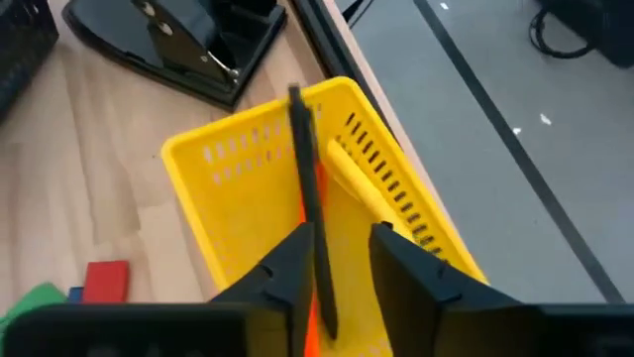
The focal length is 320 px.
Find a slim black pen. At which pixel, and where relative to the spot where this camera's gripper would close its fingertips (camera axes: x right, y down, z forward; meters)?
[308, 188], offset (-0.014, -0.014, 0.075)

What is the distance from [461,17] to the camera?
5.170 ft

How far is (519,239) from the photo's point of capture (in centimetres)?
116.9

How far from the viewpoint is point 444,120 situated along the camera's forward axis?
1.321 m

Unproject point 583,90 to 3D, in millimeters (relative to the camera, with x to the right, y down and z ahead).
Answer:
(1260, -423, 1491)

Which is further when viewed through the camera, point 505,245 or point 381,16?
point 381,16

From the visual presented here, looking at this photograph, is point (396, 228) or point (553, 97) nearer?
point (396, 228)

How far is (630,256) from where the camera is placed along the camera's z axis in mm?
1210

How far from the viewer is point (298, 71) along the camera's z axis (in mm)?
255

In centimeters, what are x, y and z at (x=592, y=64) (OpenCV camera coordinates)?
(136.6, -57.0, 156.5)

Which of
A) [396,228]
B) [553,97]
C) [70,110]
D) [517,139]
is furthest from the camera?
[553,97]

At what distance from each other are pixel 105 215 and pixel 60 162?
4.8 cm

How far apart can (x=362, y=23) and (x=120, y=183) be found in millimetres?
1495

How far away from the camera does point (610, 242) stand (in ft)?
4.001

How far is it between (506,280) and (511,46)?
1119mm

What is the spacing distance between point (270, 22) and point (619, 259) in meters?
1.569

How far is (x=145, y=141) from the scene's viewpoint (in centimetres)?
21.8

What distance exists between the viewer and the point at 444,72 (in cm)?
141.8
